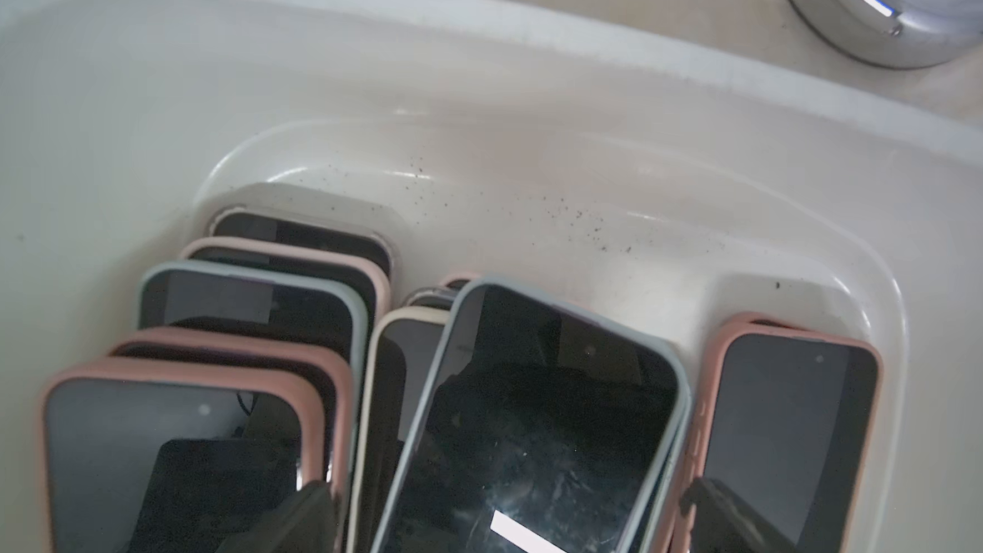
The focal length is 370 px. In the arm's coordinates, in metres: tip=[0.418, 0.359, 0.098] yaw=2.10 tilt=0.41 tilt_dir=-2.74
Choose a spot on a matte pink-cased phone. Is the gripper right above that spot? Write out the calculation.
Matte pink-cased phone: pixel (148, 370)
Going straight down, the gripper lands at: (511, 419)
Offset right in the picture ≈ -0.105 m
Offset up in the picture ≈ 0.022 m
Picture right, in the arm's axes = (cos(yaw), sin(yaw)) = (cos(2.10), sin(2.10)) = (-0.505, 0.863)
Picture up, in the arm's axes = (-sin(yaw), cos(yaw)) = (-0.863, -0.505)
Move = offset right × picture right + offset up × picture up = -0.105 × (-0.505, 0.863) + 0.022 × (-0.863, -0.505) = (0.034, -0.102) m
Goal = tip + move = (0.418, 0.359) + (0.034, -0.102) = (0.452, 0.257) m
Distance to move = √(0.034² + (-0.102)²) = 0.108 m
Lined up (within 0.02 m)? 0.108 ≥ 0.02, so no
